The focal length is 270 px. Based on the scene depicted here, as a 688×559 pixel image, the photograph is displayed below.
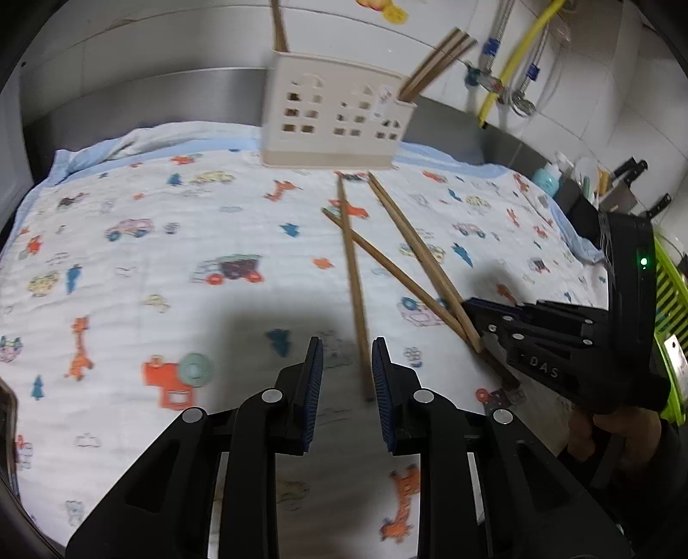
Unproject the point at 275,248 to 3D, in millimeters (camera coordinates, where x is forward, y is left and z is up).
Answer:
(206, 57, 24)

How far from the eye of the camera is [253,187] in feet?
0.840

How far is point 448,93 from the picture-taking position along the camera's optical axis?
1.357 ft

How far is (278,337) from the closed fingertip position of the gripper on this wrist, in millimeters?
50

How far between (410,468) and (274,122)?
1.090 ft

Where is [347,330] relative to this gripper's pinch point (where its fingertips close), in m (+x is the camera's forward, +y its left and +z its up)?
(0.043, 0.000, 0.000)

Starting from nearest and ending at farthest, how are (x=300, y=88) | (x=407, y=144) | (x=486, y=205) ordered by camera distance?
(x=300, y=88)
(x=486, y=205)
(x=407, y=144)

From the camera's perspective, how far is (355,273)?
20.7 cm

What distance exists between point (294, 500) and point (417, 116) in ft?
1.800

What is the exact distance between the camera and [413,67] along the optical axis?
1.165ft

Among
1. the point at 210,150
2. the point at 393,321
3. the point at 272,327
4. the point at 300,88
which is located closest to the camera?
the point at 272,327

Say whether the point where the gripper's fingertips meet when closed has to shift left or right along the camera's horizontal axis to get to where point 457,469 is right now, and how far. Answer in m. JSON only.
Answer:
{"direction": "right", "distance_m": 0.026}

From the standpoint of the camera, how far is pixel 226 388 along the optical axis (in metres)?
0.127

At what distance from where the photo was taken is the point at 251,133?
1.082 ft

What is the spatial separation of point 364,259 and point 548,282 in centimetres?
26.9

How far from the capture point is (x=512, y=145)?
0.535 meters

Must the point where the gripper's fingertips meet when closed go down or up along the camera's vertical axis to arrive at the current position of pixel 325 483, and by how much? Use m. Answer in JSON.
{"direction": "down", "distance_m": 0.071}

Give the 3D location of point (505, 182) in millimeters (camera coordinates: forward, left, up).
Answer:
(501, -365, 221)

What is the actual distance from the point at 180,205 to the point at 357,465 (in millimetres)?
258

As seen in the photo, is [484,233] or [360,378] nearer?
[360,378]

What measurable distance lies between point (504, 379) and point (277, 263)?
7.88 inches

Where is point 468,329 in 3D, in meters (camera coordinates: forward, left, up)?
(0.190, -0.095, -0.040)

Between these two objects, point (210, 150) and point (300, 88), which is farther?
point (210, 150)

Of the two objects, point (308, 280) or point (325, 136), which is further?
point (325, 136)

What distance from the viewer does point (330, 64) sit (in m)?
0.211

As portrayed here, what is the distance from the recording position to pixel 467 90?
0.413 metres

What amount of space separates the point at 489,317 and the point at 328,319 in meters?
0.118
